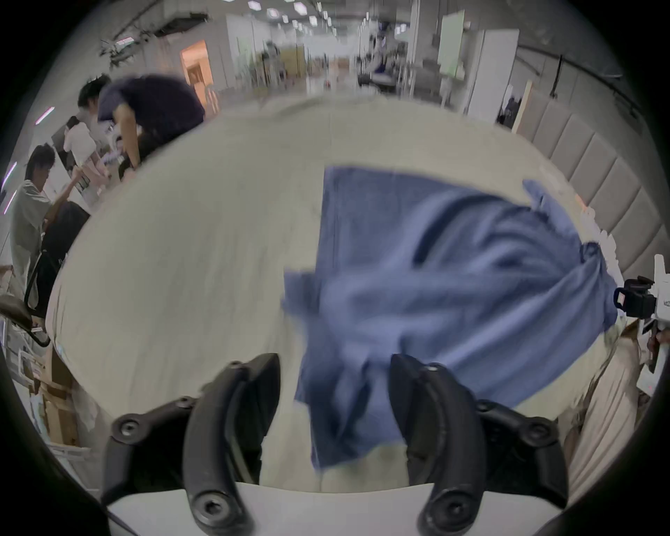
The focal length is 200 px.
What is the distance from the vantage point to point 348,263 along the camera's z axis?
0.618 feet

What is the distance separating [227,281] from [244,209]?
4.09 inches

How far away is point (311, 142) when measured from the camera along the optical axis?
1.067ft

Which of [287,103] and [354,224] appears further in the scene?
[287,103]

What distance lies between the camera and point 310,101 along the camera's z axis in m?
0.538

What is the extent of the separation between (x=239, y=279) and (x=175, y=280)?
0.281 ft

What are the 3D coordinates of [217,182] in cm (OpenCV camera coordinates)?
(-19.1, -14.1, 26.8)

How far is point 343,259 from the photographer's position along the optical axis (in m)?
0.190

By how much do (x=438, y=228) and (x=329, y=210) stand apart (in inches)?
5.02

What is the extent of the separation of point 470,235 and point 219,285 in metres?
0.284

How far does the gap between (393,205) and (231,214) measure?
20.3cm

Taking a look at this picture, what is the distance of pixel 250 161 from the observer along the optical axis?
0.297m

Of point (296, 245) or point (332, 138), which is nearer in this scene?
point (296, 245)

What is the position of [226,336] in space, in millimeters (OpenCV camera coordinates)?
(-93, 58, 148)

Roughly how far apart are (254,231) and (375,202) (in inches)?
5.74

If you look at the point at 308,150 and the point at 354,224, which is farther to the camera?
the point at 308,150

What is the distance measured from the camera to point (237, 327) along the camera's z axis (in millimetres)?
153

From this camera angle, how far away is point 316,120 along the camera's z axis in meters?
0.406

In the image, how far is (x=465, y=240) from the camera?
200 millimetres

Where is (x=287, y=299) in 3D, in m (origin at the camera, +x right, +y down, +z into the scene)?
(-0.041, 0.026, 0.167)

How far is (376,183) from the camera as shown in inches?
9.66

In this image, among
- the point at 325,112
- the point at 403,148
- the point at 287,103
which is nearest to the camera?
the point at 403,148

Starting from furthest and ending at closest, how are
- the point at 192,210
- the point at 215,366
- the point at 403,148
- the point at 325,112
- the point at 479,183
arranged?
the point at 325,112 > the point at 403,148 > the point at 479,183 > the point at 192,210 > the point at 215,366
